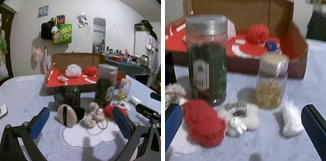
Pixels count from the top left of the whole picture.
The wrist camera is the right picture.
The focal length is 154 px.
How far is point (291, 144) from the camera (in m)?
0.164
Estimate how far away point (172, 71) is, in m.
0.258
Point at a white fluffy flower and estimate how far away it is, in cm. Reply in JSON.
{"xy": [242, 119], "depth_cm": 18.9}
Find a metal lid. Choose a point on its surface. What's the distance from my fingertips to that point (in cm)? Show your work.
Where the fingertips would meet: pixel (242, 105), depth: about 12.9 cm
Metal lid: pixel (206, 25), depth: about 17.1 cm
Ahead = object depth - fingertip depth = 17.1 - 12.9 = 4.2 cm
Right of the fingertips: about -4.1 cm
Down from the fingertips: about -8.0 cm
Distance = sqrt(ahead^2 + right^2 + down^2) = sqrt(4.2^2 + (-4.1)^2 + (-8.0)^2) = 9.9 cm
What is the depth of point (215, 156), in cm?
14.9
